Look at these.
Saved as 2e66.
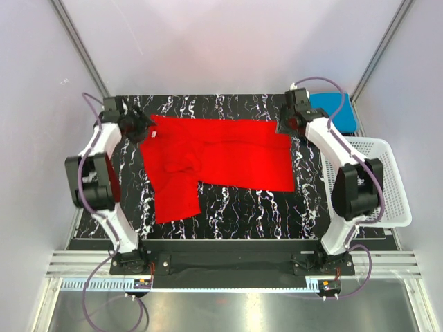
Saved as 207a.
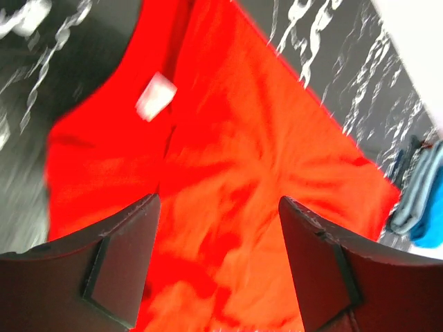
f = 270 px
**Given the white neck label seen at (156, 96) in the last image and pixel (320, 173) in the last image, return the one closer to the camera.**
the white neck label seen at (156, 96) in the last image

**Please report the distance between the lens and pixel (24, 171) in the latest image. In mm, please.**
approx. 183 mm

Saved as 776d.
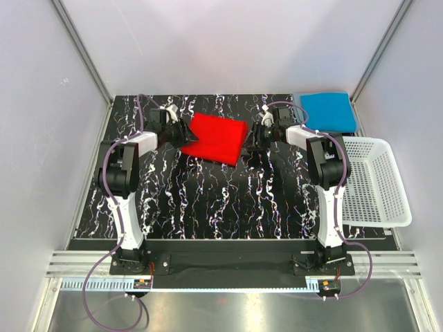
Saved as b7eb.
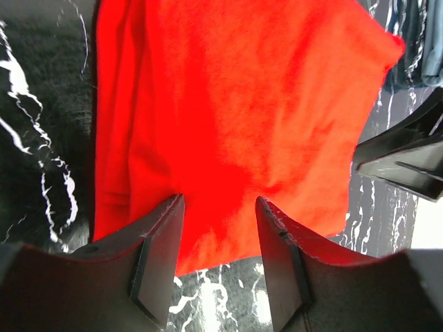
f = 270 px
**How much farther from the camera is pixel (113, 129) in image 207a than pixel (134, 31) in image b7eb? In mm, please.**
77 mm

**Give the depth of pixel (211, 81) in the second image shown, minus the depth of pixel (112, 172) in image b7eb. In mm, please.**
103 mm

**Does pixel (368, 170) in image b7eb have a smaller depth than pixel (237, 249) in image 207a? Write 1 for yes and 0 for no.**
1

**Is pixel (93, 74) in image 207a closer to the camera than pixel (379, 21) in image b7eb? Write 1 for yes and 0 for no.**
1

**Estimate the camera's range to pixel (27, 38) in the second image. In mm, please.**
approx. 165 mm

